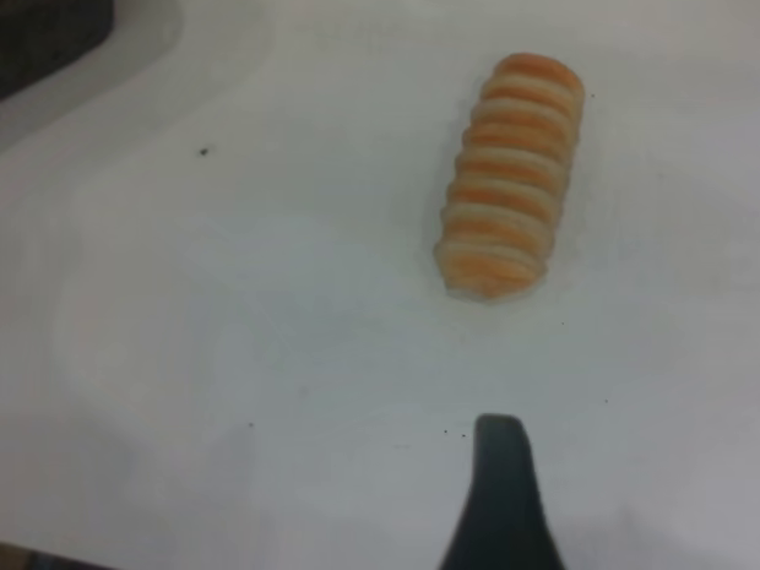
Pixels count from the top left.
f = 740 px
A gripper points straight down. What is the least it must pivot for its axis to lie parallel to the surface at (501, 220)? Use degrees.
78

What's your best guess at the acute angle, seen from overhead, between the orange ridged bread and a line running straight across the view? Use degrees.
74

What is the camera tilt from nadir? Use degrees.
19

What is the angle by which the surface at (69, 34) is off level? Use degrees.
88

